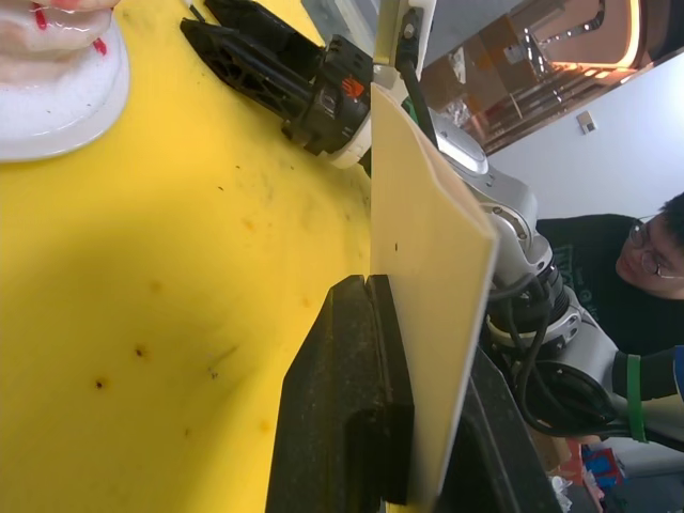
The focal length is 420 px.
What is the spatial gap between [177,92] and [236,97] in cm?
4.3

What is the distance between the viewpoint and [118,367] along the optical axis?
12.1cm

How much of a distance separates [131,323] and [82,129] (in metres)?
0.062

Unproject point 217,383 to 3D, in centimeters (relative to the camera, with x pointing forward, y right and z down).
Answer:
(14.7, -4.3, 4.4)

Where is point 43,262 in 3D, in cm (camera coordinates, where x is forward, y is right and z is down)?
(11.7, -8.4, 0.2)

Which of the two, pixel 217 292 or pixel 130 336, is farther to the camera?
pixel 217 292

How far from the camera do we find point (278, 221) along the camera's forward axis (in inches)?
8.46

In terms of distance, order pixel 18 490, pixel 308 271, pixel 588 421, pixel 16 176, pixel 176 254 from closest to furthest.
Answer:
pixel 18 490
pixel 16 176
pixel 176 254
pixel 308 271
pixel 588 421

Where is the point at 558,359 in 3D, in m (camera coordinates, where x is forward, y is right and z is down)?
(0.302, 0.155, 0.074)

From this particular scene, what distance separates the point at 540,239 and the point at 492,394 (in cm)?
23.8

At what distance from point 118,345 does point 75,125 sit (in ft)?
0.225

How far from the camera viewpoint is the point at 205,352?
0.147 metres

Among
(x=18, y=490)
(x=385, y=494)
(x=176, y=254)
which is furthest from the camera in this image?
(x=176, y=254)

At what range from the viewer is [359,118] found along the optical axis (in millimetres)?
235

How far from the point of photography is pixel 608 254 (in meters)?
0.934

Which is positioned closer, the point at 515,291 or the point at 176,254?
the point at 176,254

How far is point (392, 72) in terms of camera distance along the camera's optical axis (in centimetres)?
20.5

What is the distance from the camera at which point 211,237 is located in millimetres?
173

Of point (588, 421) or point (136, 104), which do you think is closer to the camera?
point (136, 104)

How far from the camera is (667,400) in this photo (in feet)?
0.871

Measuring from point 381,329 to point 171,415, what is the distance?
0.092 m

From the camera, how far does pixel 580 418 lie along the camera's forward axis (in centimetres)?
29.1

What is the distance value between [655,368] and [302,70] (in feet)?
0.973
